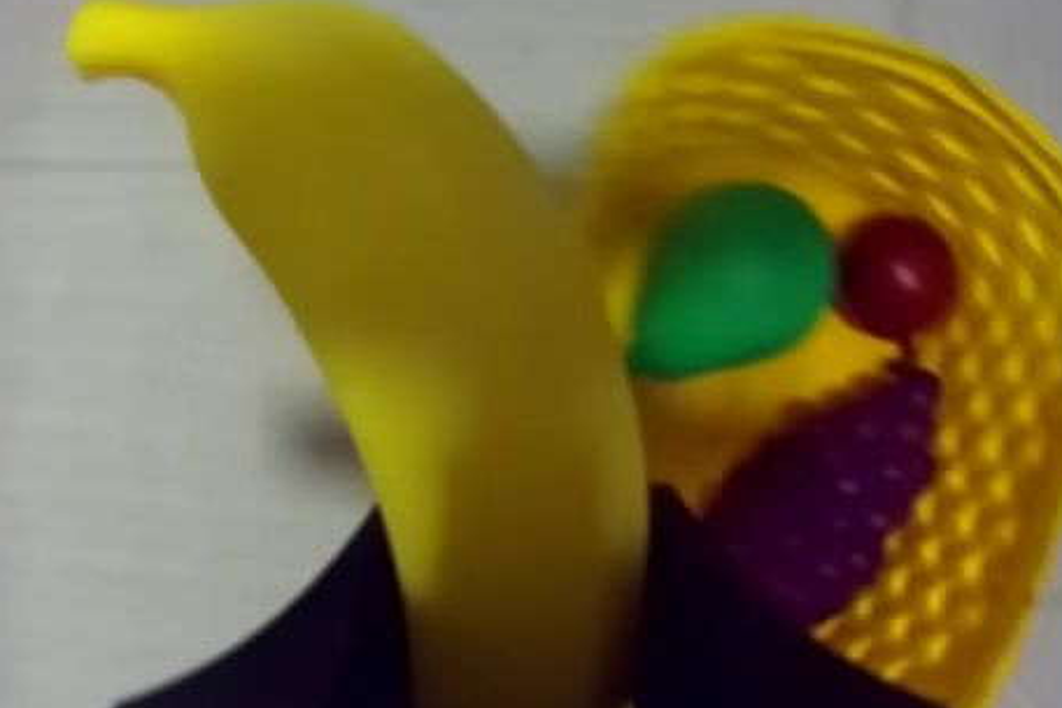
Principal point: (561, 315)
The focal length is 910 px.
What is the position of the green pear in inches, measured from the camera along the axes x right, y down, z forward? [2.1, -0.5, 11.1]
